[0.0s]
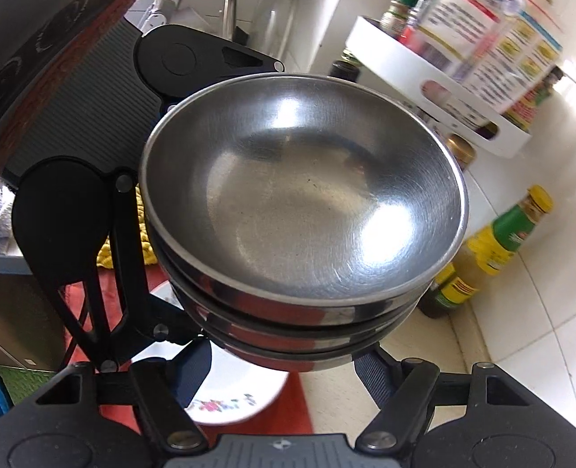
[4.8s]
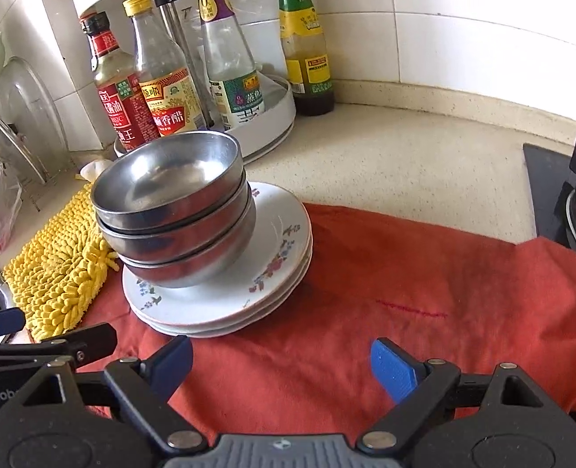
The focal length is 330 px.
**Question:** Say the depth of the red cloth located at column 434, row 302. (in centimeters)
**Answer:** 18.2 centimetres

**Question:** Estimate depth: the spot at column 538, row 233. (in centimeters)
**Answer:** 20.2 centimetres

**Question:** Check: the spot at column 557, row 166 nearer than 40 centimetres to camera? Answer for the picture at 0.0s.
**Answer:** yes

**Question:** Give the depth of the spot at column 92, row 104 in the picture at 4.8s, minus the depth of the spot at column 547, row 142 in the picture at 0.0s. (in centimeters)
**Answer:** 15.9 centimetres

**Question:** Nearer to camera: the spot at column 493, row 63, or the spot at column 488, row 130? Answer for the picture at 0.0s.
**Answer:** the spot at column 493, row 63

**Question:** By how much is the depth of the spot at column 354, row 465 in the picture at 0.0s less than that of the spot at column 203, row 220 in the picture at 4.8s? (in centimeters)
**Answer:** 10.7 centimetres

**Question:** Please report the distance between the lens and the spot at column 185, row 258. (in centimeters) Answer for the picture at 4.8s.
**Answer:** 16.0 centimetres

